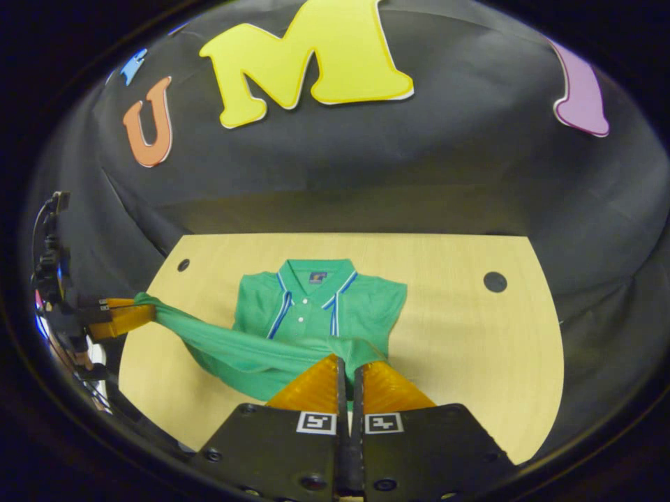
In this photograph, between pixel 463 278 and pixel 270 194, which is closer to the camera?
pixel 463 278

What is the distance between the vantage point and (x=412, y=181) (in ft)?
1.182

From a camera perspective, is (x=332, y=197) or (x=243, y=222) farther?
(x=243, y=222)

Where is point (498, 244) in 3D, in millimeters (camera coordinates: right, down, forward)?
(397, -21, 439)

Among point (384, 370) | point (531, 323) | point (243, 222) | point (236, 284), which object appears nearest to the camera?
point (384, 370)

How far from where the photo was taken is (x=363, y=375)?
103 millimetres

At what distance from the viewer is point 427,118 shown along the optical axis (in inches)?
9.79

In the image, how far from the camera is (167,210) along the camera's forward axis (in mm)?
616

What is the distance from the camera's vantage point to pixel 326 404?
0.246 feet

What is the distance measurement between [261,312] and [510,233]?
2.012 feet

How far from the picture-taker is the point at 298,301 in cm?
43.9

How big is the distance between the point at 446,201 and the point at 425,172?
0.093m

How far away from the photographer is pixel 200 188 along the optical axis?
0.488 m

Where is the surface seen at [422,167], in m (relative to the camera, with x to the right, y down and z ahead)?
(0.142, -0.159, 0.327)

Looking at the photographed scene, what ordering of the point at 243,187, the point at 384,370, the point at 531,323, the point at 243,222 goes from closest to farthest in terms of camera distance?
the point at 384,370 < the point at 531,323 < the point at 243,187 < the point at 243,222

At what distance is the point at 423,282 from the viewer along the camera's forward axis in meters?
0.420

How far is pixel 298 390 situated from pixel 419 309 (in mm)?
342

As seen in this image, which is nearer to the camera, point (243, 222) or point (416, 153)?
point (416, 153)

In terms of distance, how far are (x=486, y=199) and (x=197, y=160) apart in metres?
0.636

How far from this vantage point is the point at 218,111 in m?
0.312

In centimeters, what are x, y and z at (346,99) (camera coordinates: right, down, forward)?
(1.1, -25.5, 25.8)

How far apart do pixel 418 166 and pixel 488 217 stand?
21.9cm

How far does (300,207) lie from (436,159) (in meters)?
0.306
